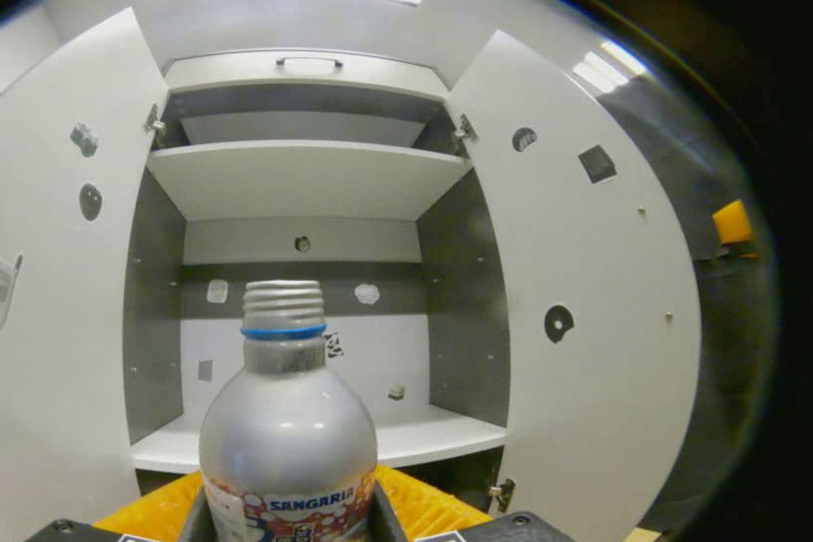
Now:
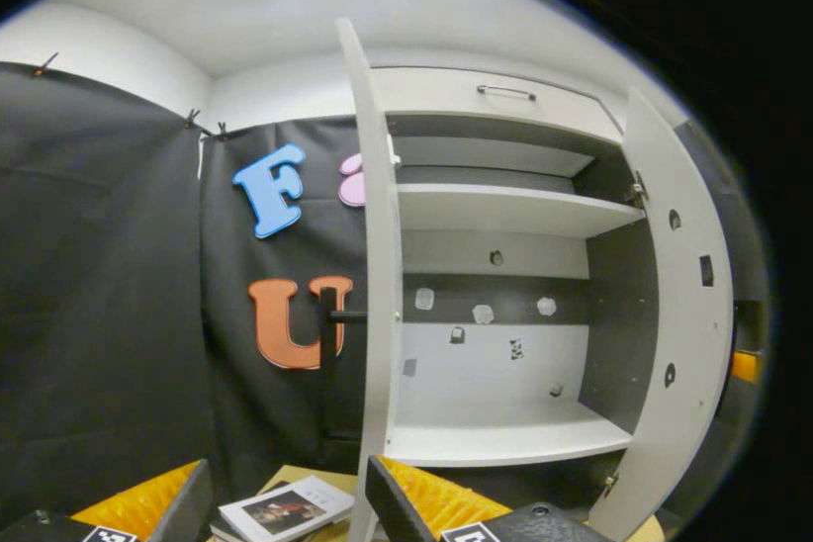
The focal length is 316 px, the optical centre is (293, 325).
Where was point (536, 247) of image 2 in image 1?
[354, 230]
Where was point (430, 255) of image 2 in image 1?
[223, 245]
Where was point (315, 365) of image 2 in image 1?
hidden
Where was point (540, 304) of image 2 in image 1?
[359, 291]
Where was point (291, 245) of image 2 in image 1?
hidden
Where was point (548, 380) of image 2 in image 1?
[384, 381]
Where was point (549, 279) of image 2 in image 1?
[370, 263]
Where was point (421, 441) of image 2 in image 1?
[181, 447]
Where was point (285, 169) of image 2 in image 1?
hidden
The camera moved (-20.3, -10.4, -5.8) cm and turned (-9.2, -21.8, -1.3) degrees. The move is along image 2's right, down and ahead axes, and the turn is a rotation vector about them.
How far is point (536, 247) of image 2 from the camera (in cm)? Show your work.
In image 1: (354, 230)
Lens distortion: too large to triangulate
Depth ~ 53.0 cm
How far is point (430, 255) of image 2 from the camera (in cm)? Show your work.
In image 1: (223, 245)
Lens distortion: too large to triangulate
Depth ~ 61.1 cm
